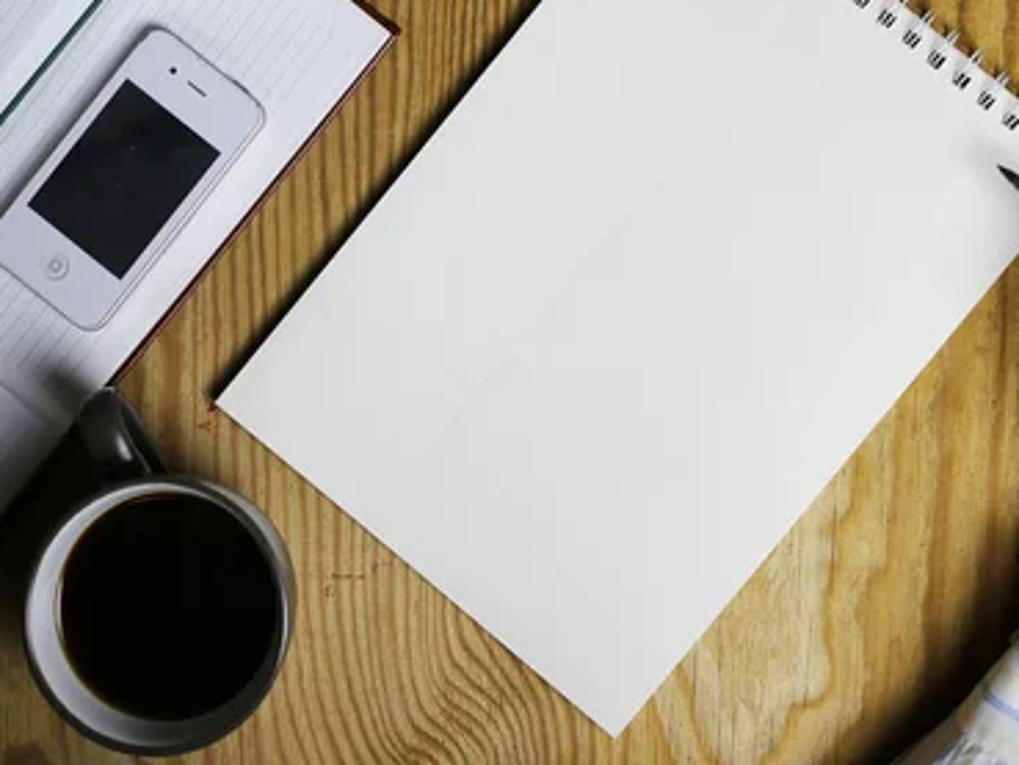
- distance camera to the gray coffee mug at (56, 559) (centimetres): 70
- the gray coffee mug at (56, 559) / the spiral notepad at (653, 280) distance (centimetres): 25
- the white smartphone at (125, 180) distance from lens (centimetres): 75
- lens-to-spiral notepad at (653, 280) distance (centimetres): 77
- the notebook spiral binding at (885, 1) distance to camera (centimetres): 77
